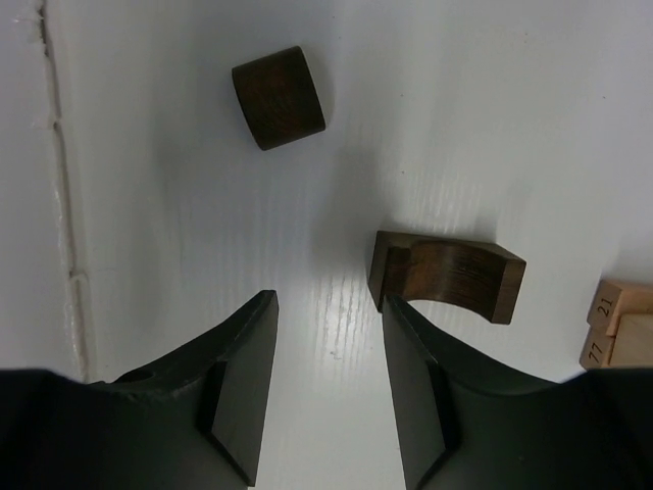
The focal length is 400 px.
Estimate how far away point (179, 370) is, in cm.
8.1
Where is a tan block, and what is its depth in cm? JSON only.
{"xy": [617, 298], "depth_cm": 19.1}
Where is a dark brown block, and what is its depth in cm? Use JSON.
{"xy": [474, 276], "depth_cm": 17.9}
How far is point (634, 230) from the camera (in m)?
0.195
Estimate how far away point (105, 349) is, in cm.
19.5
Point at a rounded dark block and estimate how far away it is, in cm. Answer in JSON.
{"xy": [275, 89], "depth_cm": 15.6}
